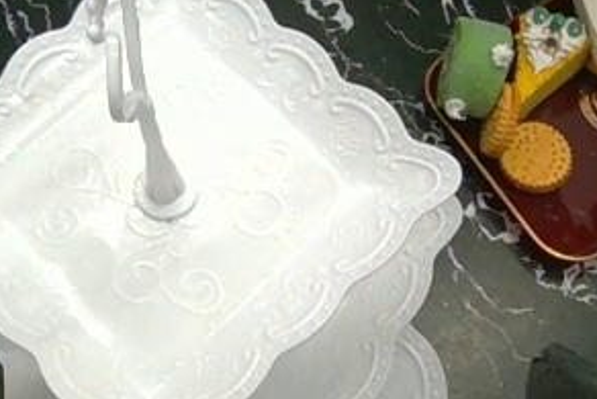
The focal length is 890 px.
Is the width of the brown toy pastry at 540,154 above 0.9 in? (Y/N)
Y
